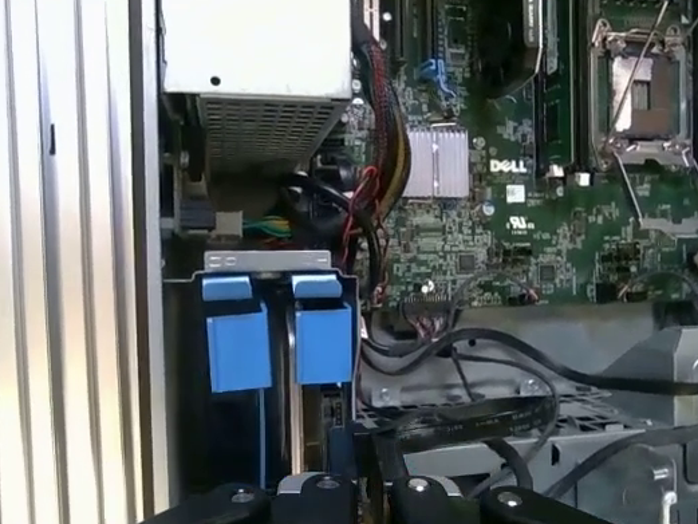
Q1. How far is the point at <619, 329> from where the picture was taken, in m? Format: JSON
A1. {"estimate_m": 0.391}

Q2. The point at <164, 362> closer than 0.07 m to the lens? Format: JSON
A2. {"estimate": false}

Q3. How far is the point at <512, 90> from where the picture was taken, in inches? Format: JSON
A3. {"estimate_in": 12.3}

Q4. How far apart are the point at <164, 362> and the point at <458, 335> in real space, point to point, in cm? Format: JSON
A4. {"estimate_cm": 21.4}

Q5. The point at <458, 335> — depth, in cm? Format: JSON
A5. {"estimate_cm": 33.5}

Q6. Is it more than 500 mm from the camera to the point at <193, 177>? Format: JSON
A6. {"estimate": false}

